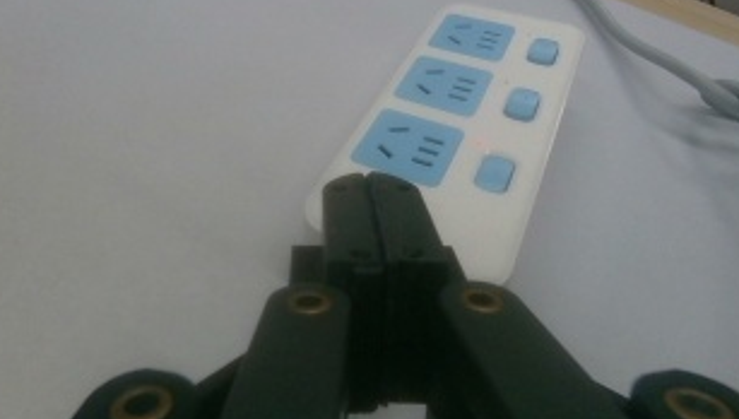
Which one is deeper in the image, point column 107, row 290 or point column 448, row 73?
Point column 448, row 73

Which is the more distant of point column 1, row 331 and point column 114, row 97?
Point column 114, row 97

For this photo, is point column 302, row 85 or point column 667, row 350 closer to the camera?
Point column 667, row 350

